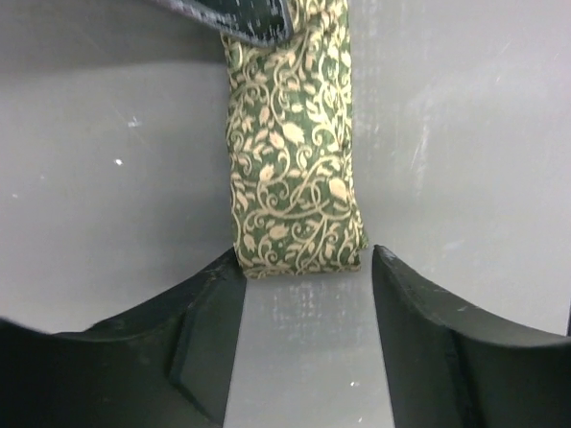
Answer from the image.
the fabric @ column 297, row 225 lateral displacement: 0.3 cm left
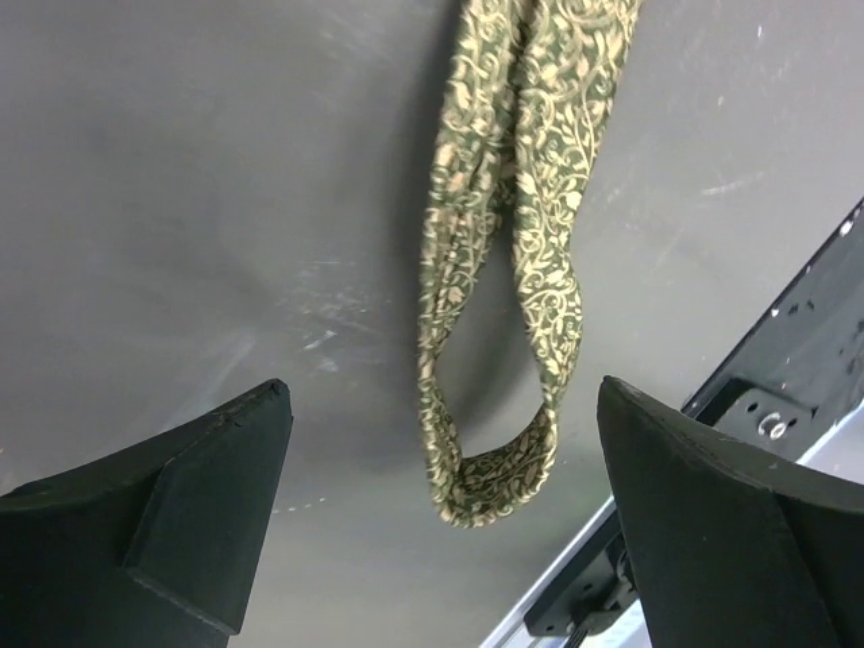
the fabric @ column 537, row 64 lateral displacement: 2.4 cm right
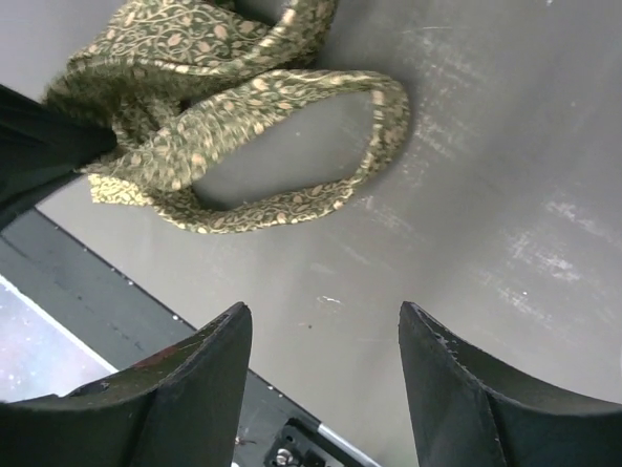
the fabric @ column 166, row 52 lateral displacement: 7.8 cm left
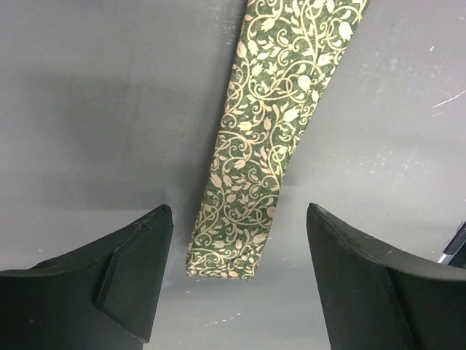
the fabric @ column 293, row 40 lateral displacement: 2.2 cm right
